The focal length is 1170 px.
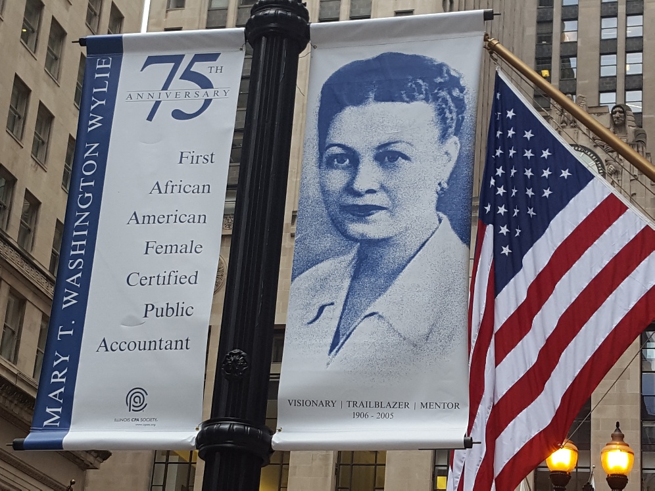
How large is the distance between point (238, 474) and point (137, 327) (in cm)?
183

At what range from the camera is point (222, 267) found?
54531 mm

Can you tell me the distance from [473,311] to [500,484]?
174 cm

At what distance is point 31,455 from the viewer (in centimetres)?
4116

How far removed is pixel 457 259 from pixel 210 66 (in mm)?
2911

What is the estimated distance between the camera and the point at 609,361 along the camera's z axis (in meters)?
11.4

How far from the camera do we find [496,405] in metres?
11.6

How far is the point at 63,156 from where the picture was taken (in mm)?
45938

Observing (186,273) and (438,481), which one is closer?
(186,273)

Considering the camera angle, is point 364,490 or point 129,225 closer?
point 129,225

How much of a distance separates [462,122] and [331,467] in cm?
4246

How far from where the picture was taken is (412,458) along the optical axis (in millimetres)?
50562

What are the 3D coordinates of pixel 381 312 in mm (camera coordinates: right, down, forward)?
(427, 534, 9344)

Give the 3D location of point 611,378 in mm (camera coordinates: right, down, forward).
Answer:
(11698, 5463, 48281)

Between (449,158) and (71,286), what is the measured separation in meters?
3.38

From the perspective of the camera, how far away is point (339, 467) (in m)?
51.6

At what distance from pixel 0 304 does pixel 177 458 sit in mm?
16543

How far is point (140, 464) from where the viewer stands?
177ft

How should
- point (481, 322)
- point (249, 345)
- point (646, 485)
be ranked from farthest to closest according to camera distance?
point (646, 485) > point (481, 322) > point (249, 345)

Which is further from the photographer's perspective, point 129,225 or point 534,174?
point 534,174

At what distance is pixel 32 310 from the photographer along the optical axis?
1674 inches

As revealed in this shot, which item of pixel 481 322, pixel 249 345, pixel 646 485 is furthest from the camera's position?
pixel 646 485

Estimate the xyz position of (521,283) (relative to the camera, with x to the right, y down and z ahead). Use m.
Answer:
(1.93, 0.38, 11.67)
